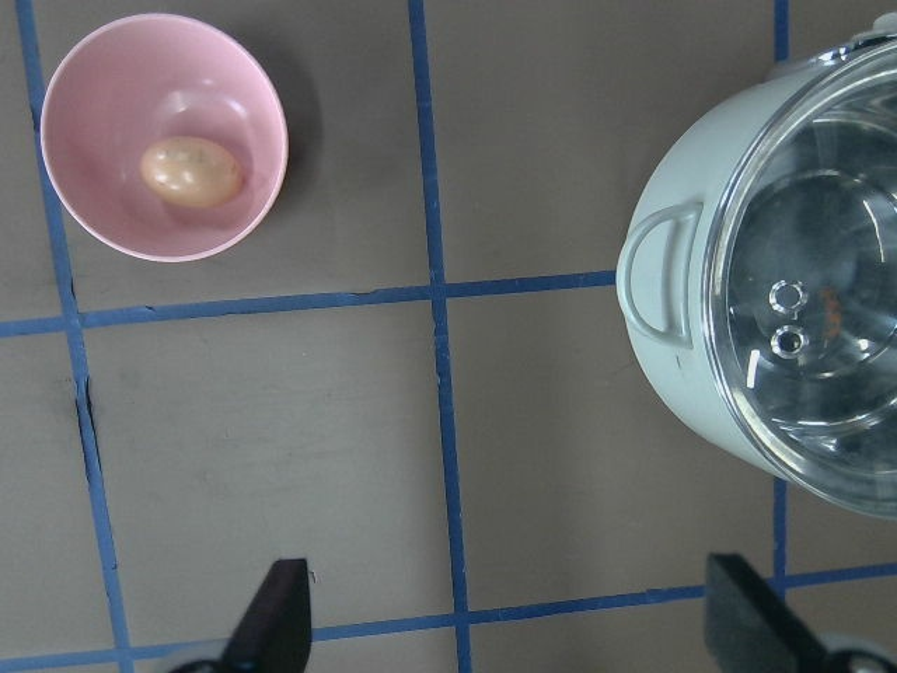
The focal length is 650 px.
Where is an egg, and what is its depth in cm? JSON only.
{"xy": [189, 170], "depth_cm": 39.8}
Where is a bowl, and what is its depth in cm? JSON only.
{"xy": [84, 212], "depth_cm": 36.4}
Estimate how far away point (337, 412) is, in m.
0.441
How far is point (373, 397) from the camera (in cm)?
44.2
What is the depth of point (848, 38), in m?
0.434
